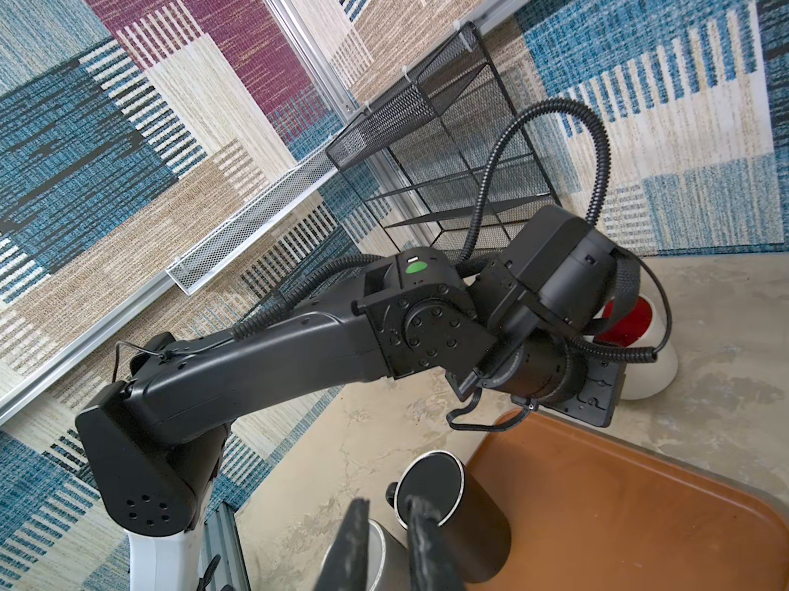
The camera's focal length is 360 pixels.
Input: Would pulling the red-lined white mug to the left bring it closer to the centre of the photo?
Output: yes
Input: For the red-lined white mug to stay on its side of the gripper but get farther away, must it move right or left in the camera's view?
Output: right
